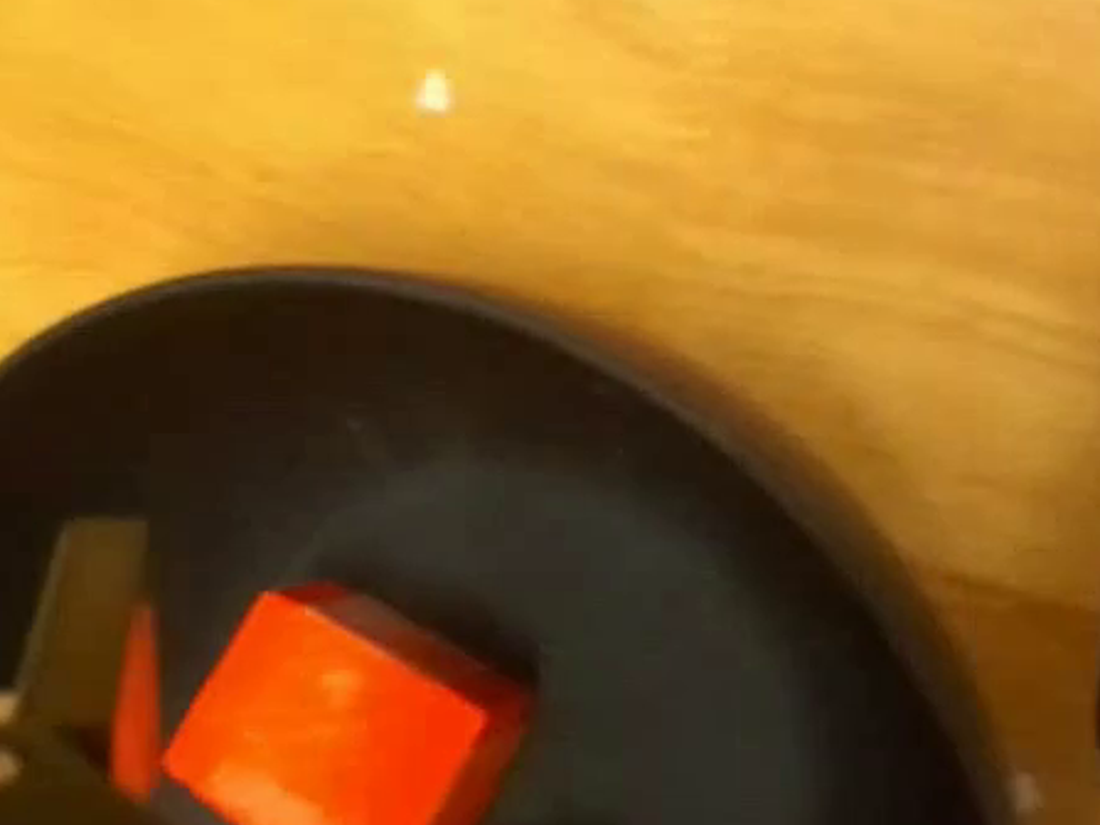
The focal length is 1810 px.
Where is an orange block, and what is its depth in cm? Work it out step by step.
Position in the image: (345, 740)
Edge pixels: (220, 663), (480, 818)
Apparent size = √((480 − 220)² + (818 − 663)²) = 303 px
True size ≈ 4.7 cm
Distance = focal length × true size ÷ apparent size = 1810 × 4.7 ÷ 303 = 28.1 cm
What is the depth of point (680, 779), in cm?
26.7
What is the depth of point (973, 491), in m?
0.243
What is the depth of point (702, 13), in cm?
25.2
